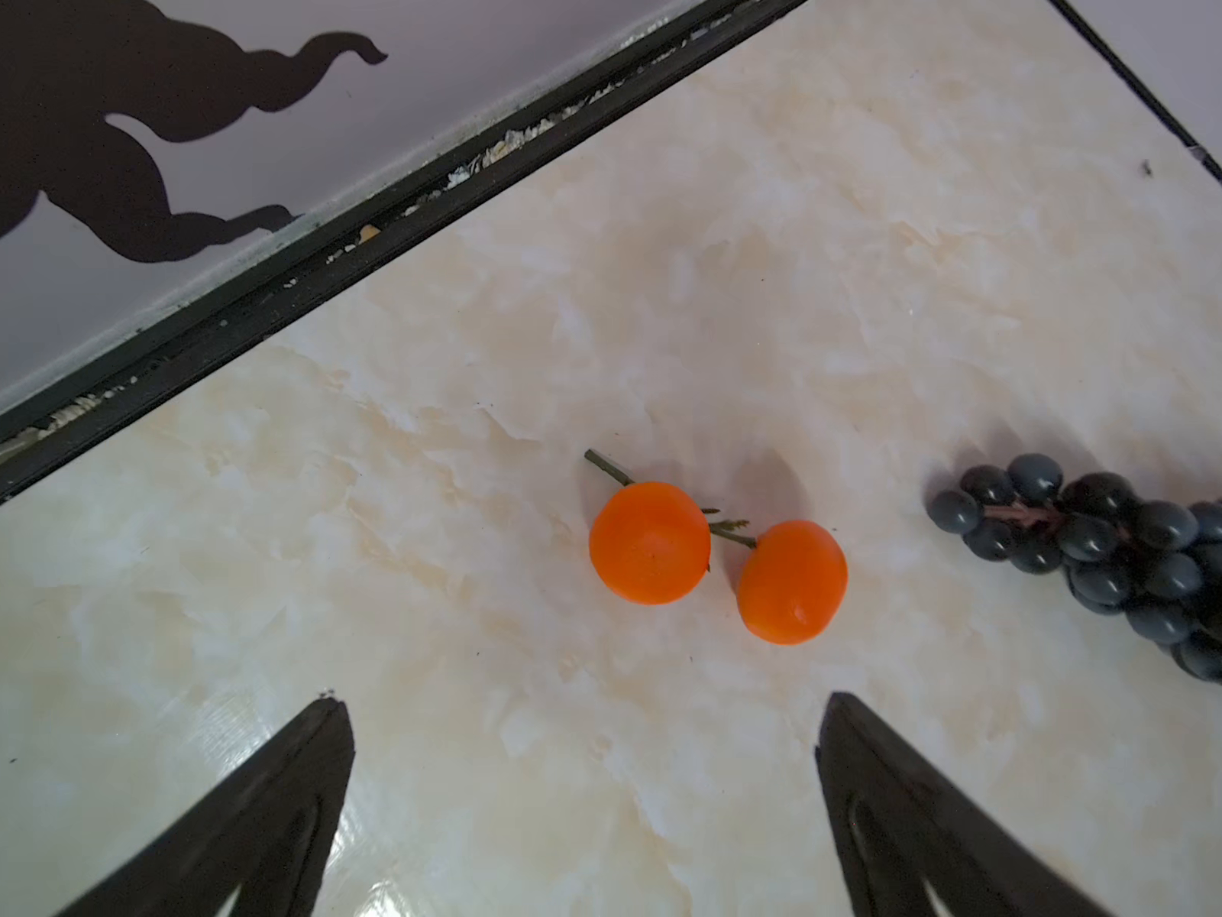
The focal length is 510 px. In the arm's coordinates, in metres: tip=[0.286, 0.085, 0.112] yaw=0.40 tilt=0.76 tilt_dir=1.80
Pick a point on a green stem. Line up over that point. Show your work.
Green stem: at (598, 460)
Going straight down, the gripper lands at: (535, 662)
Offset right in the picture ≈ 0.024 m
Offset up in the picture ≈ 0.071 m
Picture right, in the arm's axes = (cos(yaw), sin(yaw)) = (cos(0.40), sin(0.40)) = (0.921, 0.389)
Picture up, in the arm's axes = (-sin(yaw), cos(yaw)) = (-0.389, 0.921)
Move = offset right * picture right + offset up * picture up = 0.024 * (0.921, 0.389) + 0.071 * (-0.389, 0.921) = (-0.006, 0.075) m
Goal = tip + move = (0.286, 0.085) + (-0.006, 0.075) = (0.280, 0.160) m
Distance to move = sqrt((-0.006)^2 + 0.075^2) = 0.075 m
Lined up already (within 0.02 m)? 0.075 >= 0.02, so no
